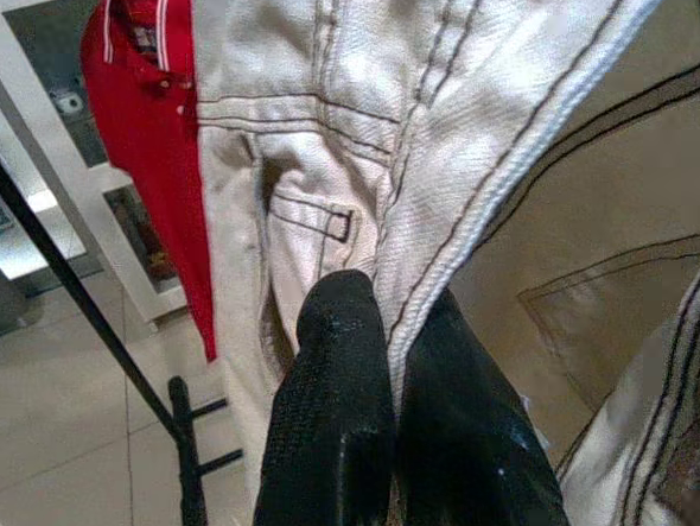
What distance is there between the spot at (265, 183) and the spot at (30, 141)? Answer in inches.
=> Approximately 39.0 in.
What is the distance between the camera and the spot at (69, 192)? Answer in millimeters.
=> Approximately 937 mm.
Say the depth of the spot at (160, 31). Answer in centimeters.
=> Approximately 50.9 cm.
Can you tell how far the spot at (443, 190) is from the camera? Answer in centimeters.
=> Approximately 6.8 cm.
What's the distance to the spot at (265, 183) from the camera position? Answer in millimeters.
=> Approximately 145 mm.
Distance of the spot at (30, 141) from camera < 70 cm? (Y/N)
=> N.
